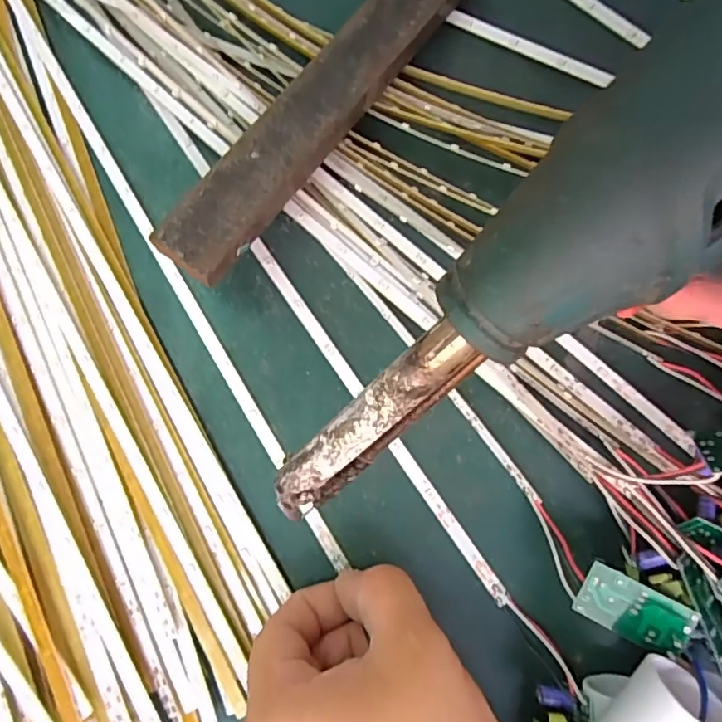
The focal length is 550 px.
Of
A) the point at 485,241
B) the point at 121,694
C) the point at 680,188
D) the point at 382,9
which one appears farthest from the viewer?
the point at 382,9

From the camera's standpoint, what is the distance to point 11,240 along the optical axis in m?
0.254

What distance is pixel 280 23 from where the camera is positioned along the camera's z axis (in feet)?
0.859

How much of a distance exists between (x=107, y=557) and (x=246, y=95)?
216mm

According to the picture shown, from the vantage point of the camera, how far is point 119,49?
10.42 inches

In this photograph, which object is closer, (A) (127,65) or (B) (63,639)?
(B) (63,639)

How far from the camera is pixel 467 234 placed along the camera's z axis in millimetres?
246

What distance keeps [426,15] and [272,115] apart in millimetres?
90

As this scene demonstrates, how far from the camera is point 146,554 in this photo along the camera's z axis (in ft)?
0.771

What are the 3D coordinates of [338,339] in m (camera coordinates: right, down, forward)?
(-0.010, -0.010, 0.250)

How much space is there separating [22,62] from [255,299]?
17.1 centimetres

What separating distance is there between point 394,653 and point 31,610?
145 millimetres

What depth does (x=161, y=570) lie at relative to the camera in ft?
0.767

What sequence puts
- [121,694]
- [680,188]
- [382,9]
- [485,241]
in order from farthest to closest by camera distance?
[382,9] > [121,694] > [485,241] > [680,188]

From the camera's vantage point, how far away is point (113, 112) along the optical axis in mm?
269

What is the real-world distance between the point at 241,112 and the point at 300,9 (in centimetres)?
8.8

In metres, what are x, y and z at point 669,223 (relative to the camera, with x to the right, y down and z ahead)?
(0.058, -0.026, 0.102)

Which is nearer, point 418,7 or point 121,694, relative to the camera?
point 121,694

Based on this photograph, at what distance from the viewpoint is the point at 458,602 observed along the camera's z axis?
0.237 meters

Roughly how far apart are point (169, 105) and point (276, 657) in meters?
0.244

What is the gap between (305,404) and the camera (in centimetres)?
24.5

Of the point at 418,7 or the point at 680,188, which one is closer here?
the point at 680,188

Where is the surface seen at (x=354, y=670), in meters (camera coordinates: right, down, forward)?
(-0.002, 0.099, 0.182)
